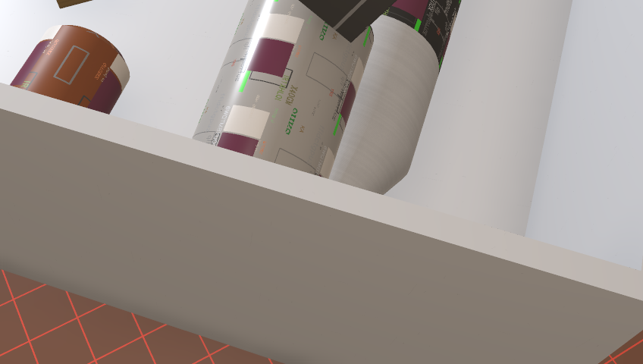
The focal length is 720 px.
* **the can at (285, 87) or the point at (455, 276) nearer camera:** point at (455, 276)
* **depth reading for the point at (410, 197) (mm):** 492
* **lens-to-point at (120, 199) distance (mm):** 297
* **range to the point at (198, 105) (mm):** 526
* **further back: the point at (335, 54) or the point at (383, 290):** point at (335, 54)
